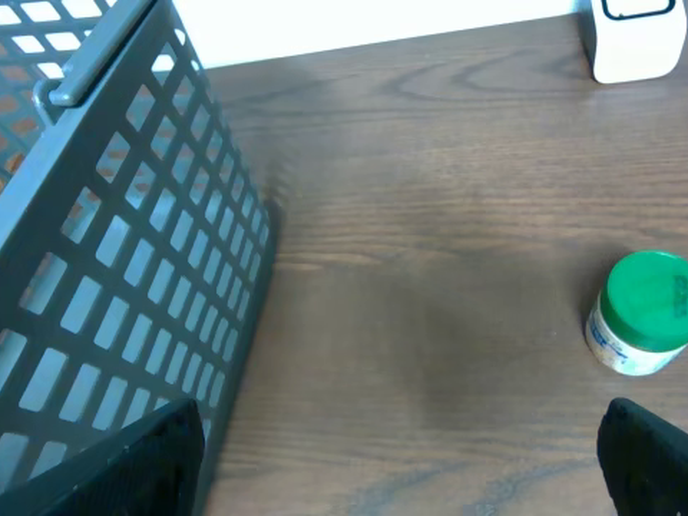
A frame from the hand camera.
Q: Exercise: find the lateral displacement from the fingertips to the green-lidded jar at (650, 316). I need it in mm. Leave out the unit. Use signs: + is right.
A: 162
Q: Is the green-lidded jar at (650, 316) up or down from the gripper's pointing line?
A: down
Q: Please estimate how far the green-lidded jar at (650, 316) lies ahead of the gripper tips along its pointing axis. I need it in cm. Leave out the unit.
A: 18
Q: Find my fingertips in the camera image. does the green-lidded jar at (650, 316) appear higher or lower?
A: higher
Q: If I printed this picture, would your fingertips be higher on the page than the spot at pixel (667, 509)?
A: yes
